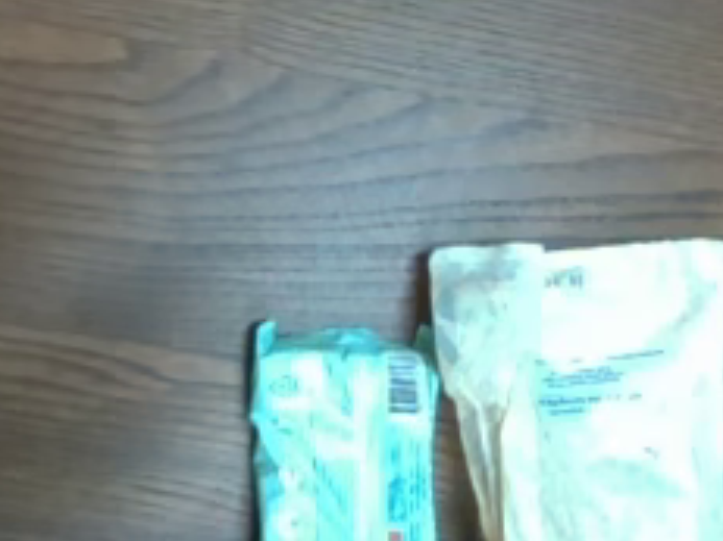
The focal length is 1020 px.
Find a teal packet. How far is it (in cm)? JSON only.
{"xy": [348, 386], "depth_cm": 40.3}
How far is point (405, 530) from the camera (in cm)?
39.4
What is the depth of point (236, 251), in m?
0.425
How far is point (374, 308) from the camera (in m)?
0.432
